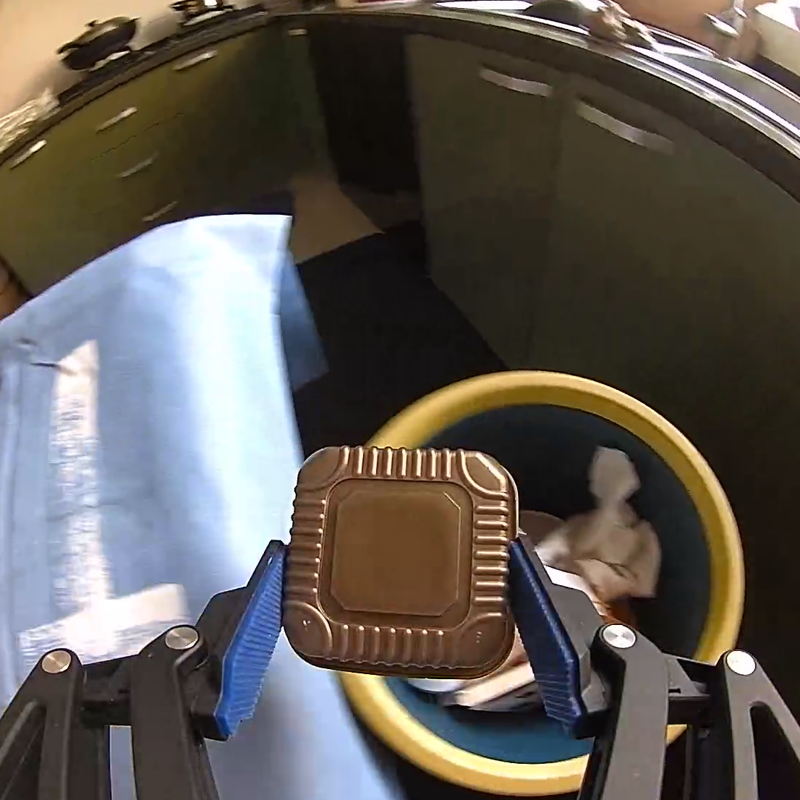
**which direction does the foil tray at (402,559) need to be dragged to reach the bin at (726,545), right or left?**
Right

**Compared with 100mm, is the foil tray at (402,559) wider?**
Nope

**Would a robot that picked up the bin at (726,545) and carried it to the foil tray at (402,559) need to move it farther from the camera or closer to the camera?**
Closer

